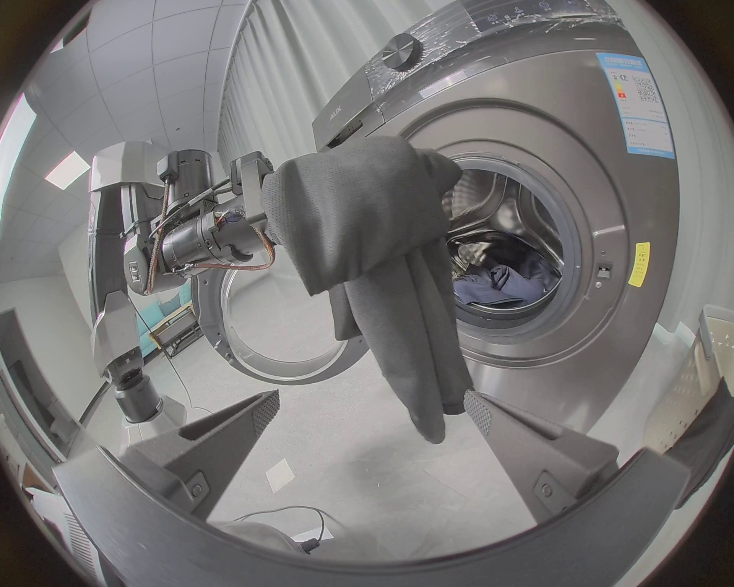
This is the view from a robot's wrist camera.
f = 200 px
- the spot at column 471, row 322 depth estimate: 15.0 in.
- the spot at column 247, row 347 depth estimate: 15.9 in.
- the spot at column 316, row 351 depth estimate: 18.6 in.
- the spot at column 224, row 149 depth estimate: 100.7 in.
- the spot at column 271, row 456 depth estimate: 21.2 in.
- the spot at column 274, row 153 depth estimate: 57.1 in.
